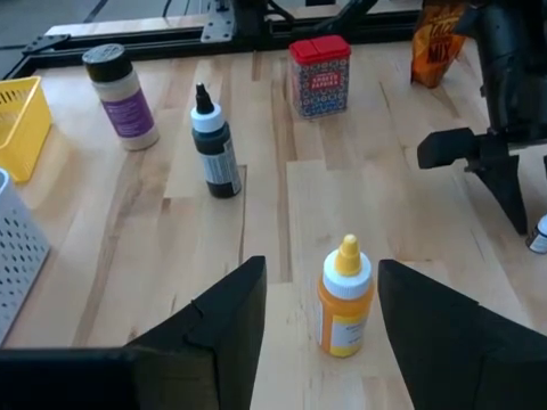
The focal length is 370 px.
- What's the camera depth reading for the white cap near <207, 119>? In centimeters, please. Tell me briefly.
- Its depth is about 32.2 cm.
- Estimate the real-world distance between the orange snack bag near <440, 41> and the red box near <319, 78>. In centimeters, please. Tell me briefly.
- Just about 16.8 cm.
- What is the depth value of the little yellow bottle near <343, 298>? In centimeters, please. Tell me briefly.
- I'd say 20.7 cm.
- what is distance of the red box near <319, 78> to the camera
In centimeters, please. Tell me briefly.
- Around 43.7 cm.
